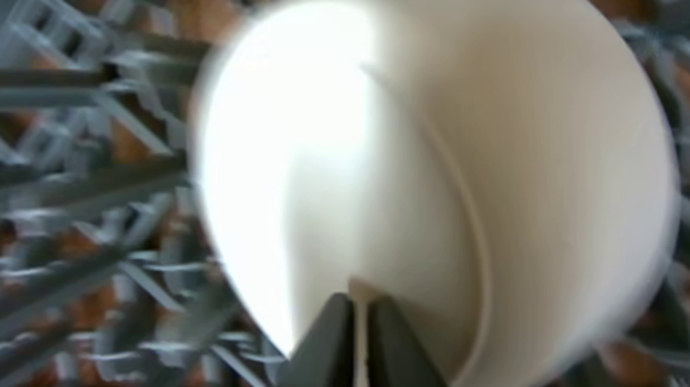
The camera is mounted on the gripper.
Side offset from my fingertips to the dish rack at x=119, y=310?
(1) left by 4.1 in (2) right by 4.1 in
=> 1
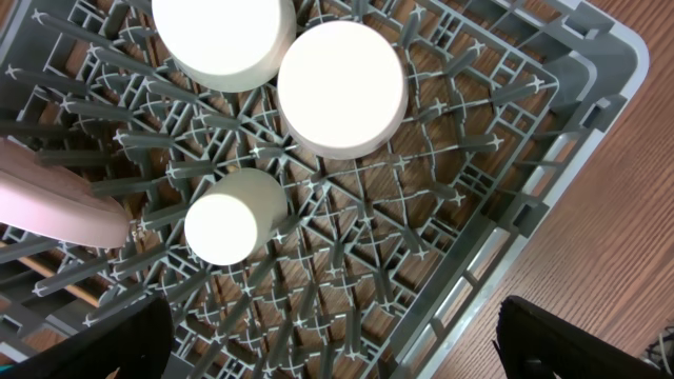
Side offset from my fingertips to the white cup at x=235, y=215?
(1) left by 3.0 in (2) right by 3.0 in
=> 1
